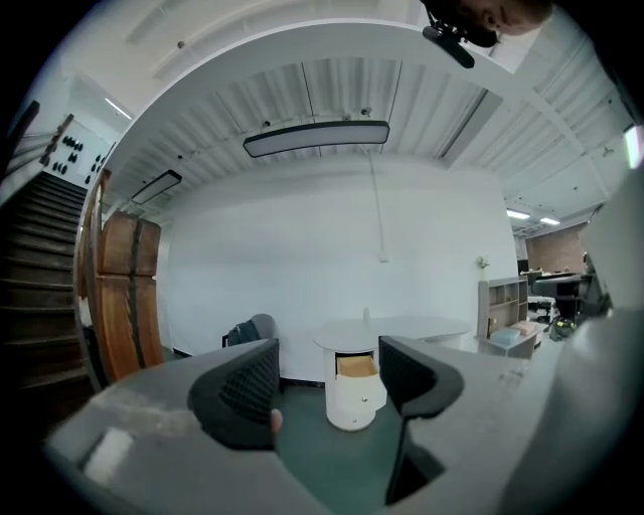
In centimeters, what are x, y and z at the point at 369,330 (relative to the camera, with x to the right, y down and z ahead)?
(33.1, 51.1, 105.5)

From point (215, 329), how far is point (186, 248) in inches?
46.61

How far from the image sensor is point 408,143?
4.255 ft

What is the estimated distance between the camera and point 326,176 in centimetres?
152.7

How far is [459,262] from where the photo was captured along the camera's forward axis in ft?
4.171

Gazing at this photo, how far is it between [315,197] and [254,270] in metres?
0.997

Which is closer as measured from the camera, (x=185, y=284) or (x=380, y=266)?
(x=380, y=266)

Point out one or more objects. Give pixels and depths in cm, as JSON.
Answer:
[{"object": "white dressing table", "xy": [403, 329], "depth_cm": 99.4}]

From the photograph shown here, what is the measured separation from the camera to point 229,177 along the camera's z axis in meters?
1.708

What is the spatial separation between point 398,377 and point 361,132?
1.363m

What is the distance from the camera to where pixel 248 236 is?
155.9cm

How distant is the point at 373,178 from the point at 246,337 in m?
2.077

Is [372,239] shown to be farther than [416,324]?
Yes

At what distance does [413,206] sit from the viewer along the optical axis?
1385mm

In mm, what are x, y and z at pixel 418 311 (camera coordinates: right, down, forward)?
(879, 468, 1276)

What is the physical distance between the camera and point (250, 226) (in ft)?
5.149

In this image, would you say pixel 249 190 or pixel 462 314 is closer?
pixel 462 314

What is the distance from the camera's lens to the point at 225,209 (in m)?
1.647
